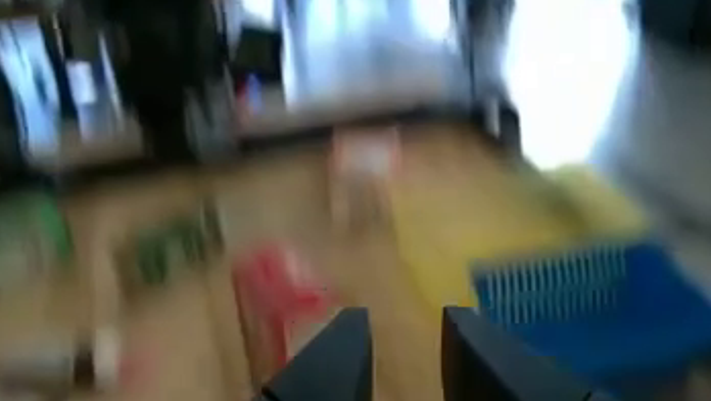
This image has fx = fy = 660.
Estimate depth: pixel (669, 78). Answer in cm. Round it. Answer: Approximately 310 cm
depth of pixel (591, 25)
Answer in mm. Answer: Approximately 3807 mm
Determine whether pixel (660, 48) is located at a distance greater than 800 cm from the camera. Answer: No
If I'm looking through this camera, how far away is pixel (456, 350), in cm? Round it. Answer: Approximately 9 cm
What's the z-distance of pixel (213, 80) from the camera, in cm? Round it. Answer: Approximately 60 cm
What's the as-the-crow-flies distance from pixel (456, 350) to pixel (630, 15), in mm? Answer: Approximately 4149 mm
